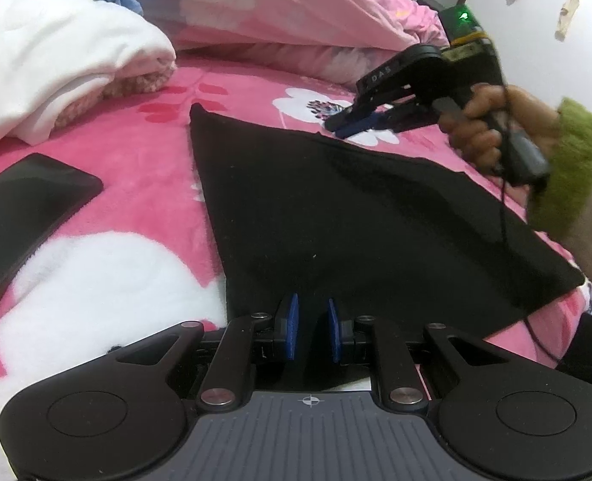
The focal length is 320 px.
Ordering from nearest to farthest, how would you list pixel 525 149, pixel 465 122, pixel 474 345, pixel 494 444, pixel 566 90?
pixel 494 444 → pixel 474 345 → pixel 525 149 → pixel 465 122 → pixel 566 90

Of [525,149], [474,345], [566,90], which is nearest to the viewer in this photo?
[474,345]

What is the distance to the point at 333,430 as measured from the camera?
51mm

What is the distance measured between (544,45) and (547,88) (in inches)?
10.35

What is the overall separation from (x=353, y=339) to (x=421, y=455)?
0.059 metres

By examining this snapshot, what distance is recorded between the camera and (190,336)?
0.088 metres

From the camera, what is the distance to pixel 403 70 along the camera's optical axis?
225 mm

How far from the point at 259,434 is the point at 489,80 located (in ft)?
0.995

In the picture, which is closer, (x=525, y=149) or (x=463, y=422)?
(x=463, y=422)

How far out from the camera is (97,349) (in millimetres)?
107

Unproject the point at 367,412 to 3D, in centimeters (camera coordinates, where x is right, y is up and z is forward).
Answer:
(1.4, -3.4, 5.6)

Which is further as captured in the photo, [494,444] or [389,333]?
[389,333]

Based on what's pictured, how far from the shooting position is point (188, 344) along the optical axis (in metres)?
0.083

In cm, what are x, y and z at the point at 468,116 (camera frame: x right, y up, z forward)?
(14.4, 10.4, 22.7)

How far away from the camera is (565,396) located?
46 mm

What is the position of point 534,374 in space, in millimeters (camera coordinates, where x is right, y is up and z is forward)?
(57, -33, 56)

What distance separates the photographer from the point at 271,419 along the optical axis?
54 mm

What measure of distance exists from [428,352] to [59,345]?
0.138 m

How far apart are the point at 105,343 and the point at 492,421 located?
0.437 ft

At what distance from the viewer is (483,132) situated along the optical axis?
8.75 inches

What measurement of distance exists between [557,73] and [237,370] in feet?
5.996

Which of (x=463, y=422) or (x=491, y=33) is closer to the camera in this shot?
(x=463, y=422)

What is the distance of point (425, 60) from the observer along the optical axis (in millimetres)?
214
